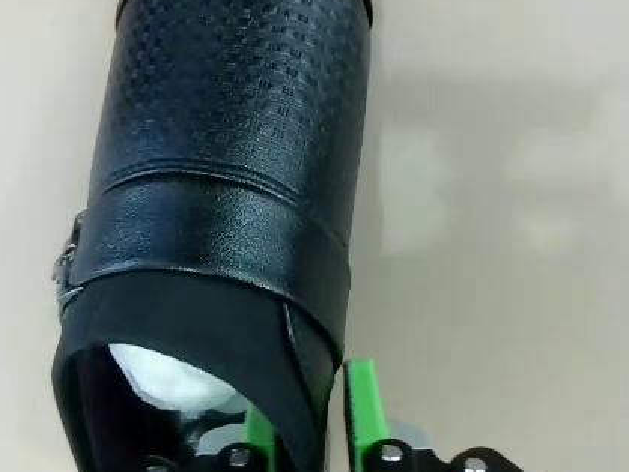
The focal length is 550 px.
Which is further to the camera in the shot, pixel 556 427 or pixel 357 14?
pixel 556 427

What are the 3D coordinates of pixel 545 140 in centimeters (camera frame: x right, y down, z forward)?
(7.9, -3.3, 17.5)

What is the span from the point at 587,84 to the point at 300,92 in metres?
0.109

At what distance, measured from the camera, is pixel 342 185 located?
0.436 ft

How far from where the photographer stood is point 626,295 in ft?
0.586

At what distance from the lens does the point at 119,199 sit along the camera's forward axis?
0.379ft

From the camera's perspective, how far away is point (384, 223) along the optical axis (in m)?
0.189

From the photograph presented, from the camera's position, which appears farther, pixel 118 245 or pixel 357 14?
pixel 357 14

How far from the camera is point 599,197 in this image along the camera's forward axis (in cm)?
17.5

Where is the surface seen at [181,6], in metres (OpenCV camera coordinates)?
(-0.034, -0.059, 0.129)

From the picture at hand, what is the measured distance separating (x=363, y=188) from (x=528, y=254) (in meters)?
0.063

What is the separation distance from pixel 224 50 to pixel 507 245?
11.7 cm

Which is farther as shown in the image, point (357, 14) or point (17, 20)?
point (17, 20)

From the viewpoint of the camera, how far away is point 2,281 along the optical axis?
22.0 cm

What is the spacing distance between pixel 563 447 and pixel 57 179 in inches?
9.13

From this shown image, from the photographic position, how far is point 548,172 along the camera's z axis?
0.176m

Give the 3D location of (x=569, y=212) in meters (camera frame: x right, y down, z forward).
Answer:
(0.089, -0.008, 0.177)

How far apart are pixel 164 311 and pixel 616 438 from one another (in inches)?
7.36

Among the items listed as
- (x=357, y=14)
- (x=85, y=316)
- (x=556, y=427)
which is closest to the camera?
(x=85, y=316)

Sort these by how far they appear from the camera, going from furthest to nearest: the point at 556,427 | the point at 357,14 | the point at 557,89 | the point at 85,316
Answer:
the point at 556,427, the point at 557,89, the point at 357,14, the point at 85,316

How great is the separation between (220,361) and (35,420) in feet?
0.617

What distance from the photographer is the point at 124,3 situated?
15.0 centimetres

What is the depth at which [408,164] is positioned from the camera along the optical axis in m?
0.184
